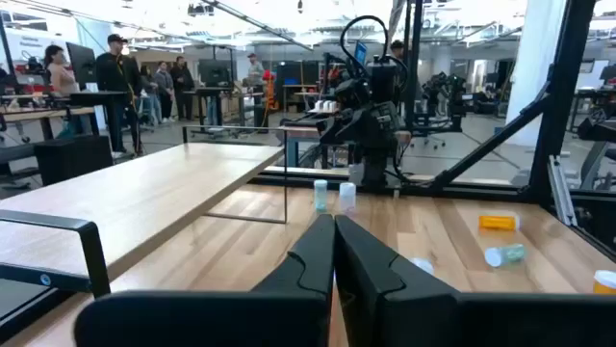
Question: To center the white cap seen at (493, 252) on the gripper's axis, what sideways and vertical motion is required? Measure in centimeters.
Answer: Shift 25.7 cm to the right and 20.4 cm down.

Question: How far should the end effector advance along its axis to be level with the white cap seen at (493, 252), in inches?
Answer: 11.6 in from the fingertips.

